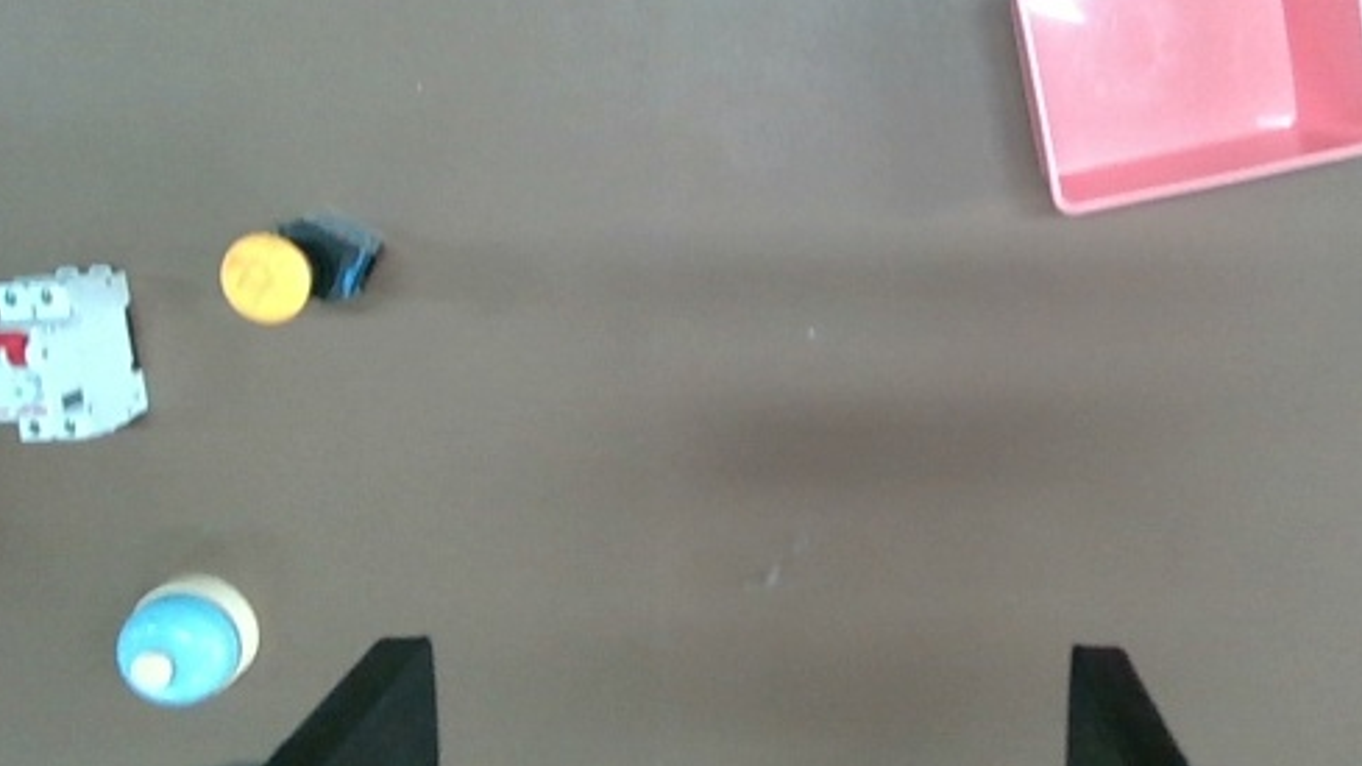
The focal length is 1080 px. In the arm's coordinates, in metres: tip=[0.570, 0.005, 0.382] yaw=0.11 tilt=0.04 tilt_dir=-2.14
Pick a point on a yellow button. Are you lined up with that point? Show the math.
Yellow button: pixel (265, 277)
Going straight down, the gripper lands at: (825, 284)
Offset right in the picture ≈ -0.245 m
Offset up in the picture ≈ 0.017 m
Picture right, in the arm's axes = (cos(yaw), sin(yaw)) = (cos(0.11), sin(0.11)) = (0.994, 0.110)
Picture up, in the arm's axes = (-sin(yaw), cos(yaw)) = (-0.110, 0.994)
Move = offset right × picture right + offset up × picture up = -0.245 × (0.994, 0.110) + 0.017 × (-0.110, 0.994) = (-0.245, -0.010) m
Target = tip + move = (0.570, 0.005) + (-0.245, -0.010) = (0.325, -0.005) m
Length of the move = √((-0.245)² + (-0.010)²) = 0.245 m
Lined up (within 0.02 m)? 0.245 ≥ 0.02, so no
